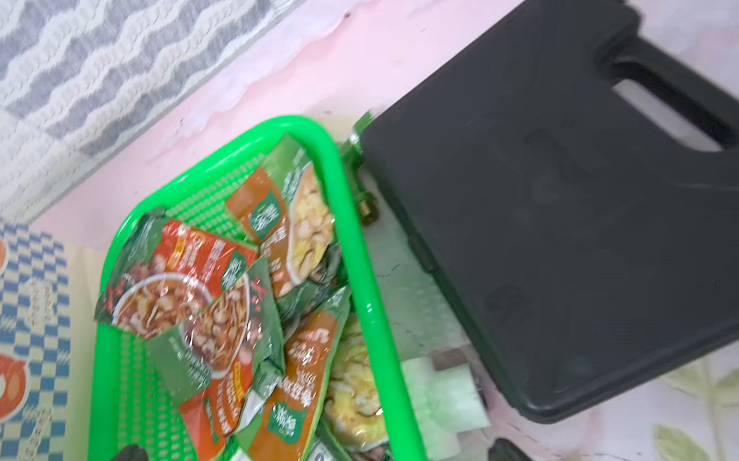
<question>In this picture, how far from the camera is point x=197, y=434? Roughly is fine.</question>
<answer>Point x=197, y=434 sits about 31 cm away.</answer>
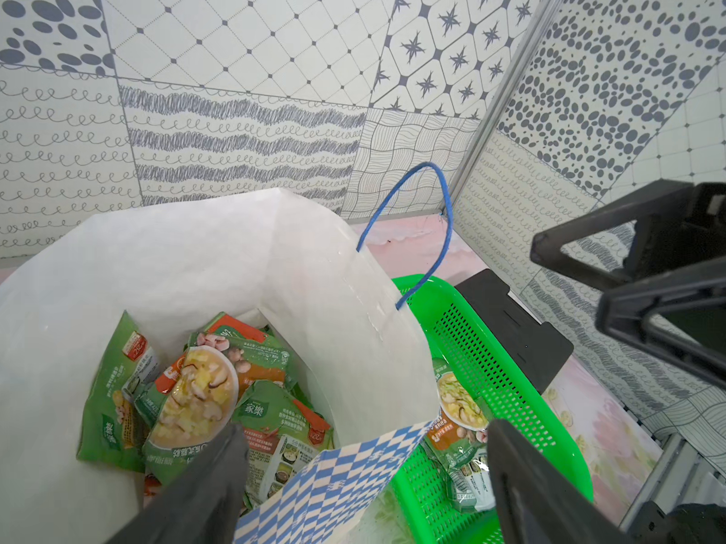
<question>In this picture, how far from the camera is point x=464, y=425? Roughly is fine.</question>
<answer>Point x=464, y=425 sits about 47 cm away.</answer>
